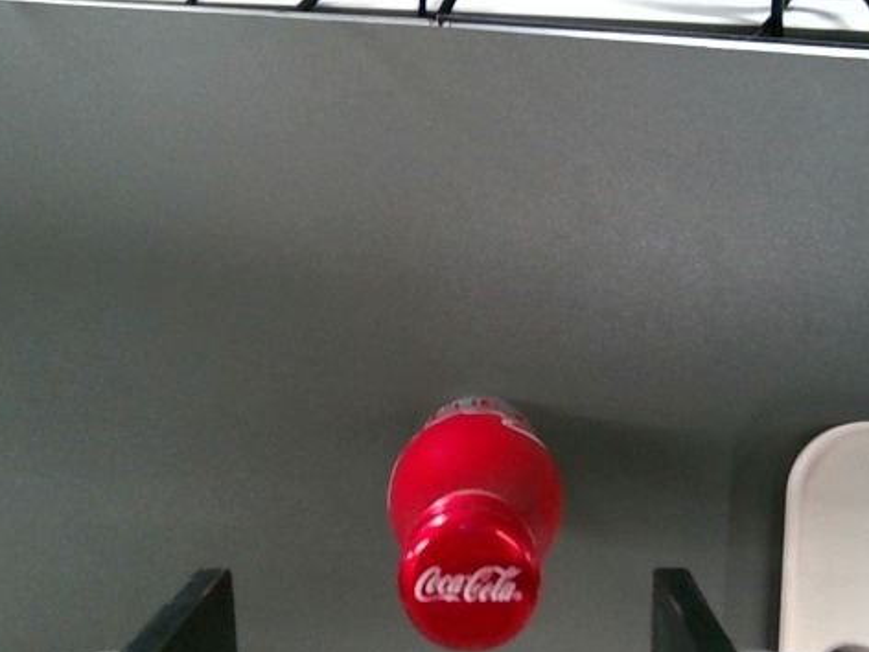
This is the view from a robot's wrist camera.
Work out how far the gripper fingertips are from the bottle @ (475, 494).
2.3cm.

